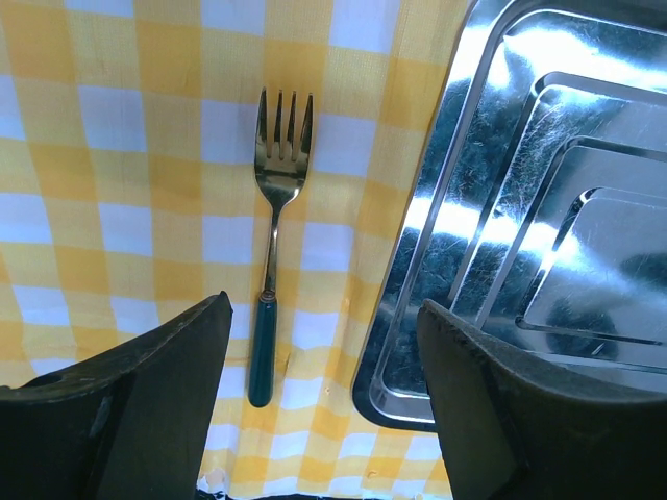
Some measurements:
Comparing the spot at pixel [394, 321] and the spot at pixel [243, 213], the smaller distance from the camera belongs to the spot at pixel [243, 213].
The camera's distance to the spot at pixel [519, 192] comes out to 0.195m.
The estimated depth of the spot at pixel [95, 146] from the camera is 0.176m.
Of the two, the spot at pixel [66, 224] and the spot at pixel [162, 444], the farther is the spot at pixel [66, 224].
